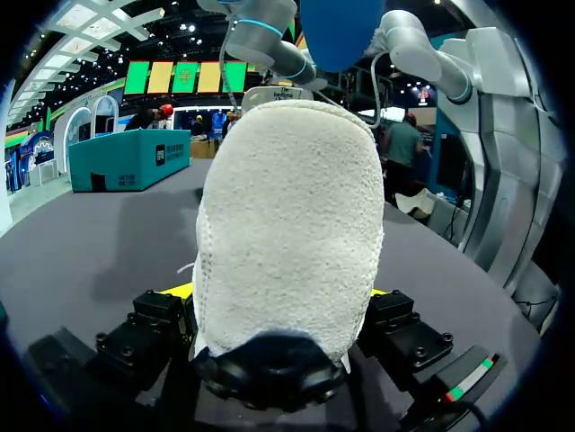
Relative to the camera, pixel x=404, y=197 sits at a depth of 205 cm.
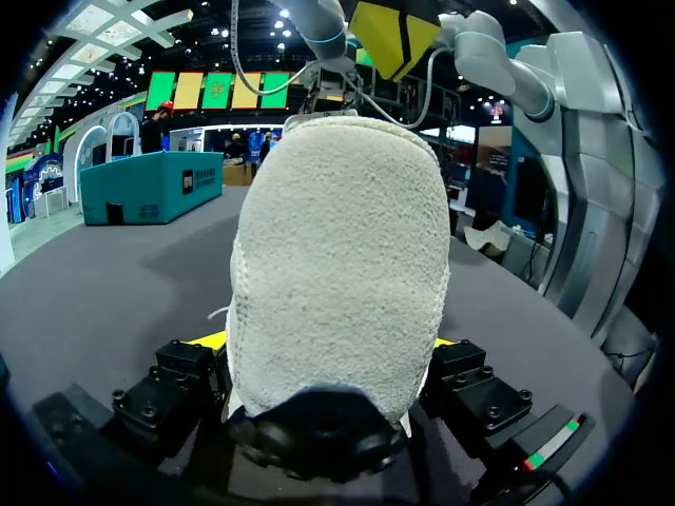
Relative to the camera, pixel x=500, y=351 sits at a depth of 13 cm.
